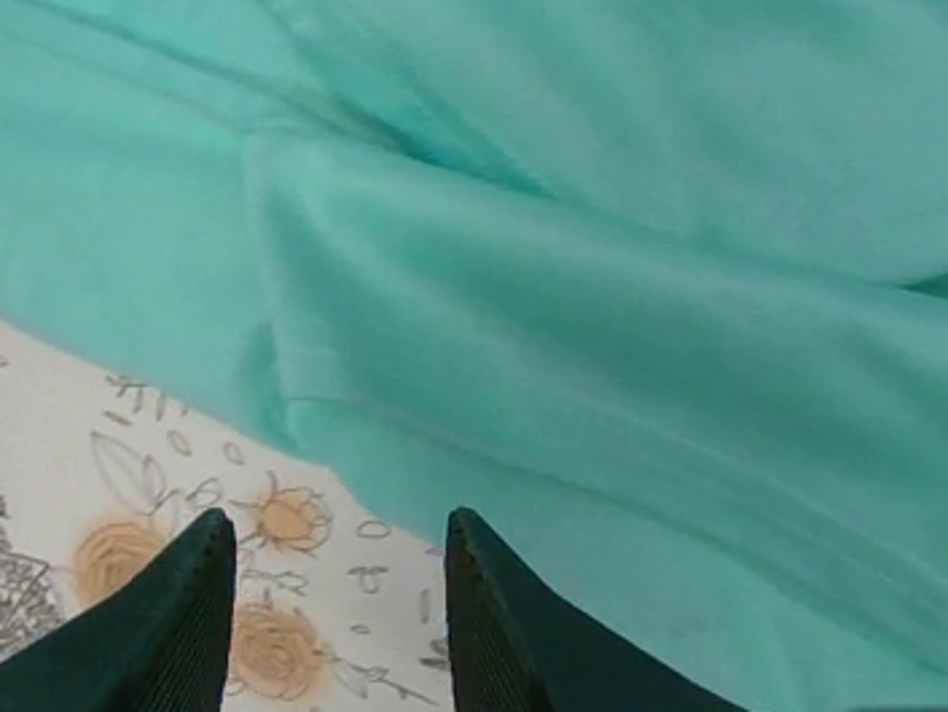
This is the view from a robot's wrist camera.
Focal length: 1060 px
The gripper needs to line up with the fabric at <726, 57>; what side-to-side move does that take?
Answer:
My estimate is 6.9 centimetres to the right.
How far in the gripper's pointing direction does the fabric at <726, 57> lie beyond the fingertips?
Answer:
About 8.7 centimetres along the axis.
